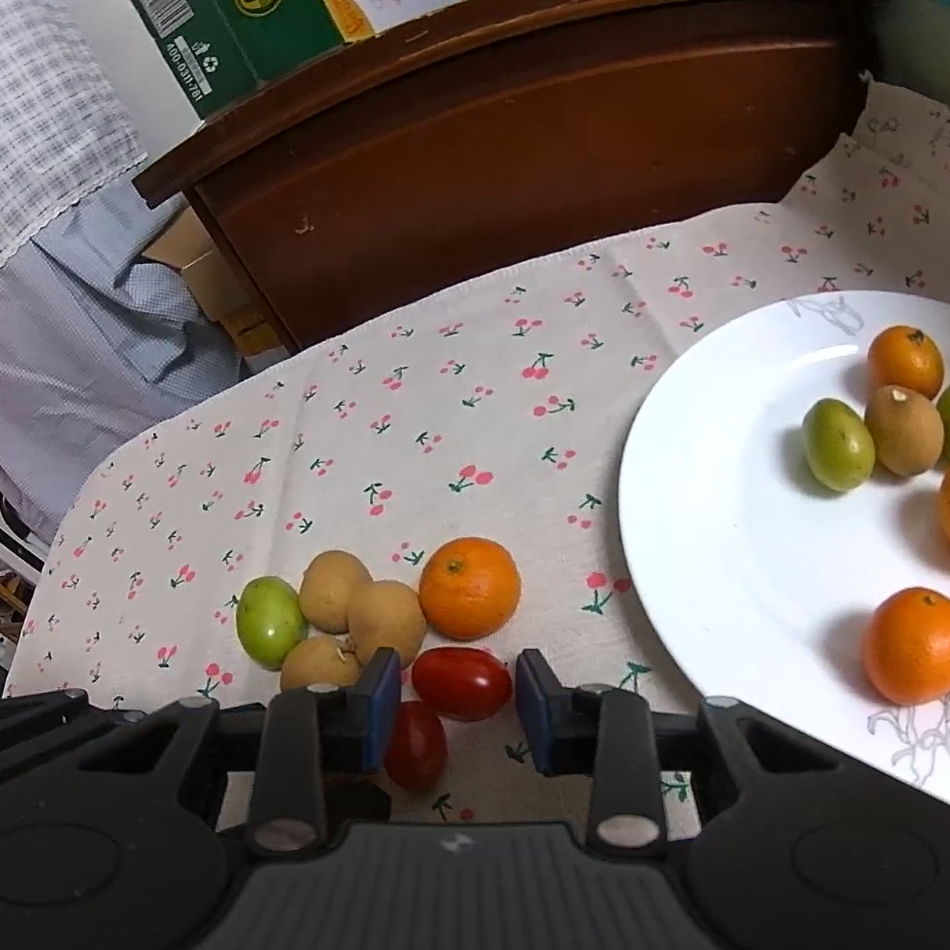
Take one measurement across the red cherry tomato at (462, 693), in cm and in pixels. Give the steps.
True span ~ 2.1 cm
Endpoints: (462, 647), (462, 720)
Apparent span = 720 - 647 = 73 px
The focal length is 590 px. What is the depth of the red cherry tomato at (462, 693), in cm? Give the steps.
Depth = focal length * true span / apparent span = 590 * 2.1 / 73 = 17.0 cm
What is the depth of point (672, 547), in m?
0.164
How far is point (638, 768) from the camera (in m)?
0.070
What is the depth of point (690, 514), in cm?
17.2
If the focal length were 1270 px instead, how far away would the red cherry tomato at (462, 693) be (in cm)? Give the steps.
Depth = focal length * true span / apparent span = 1270 * 2.1 / 73 = 36.5 cm
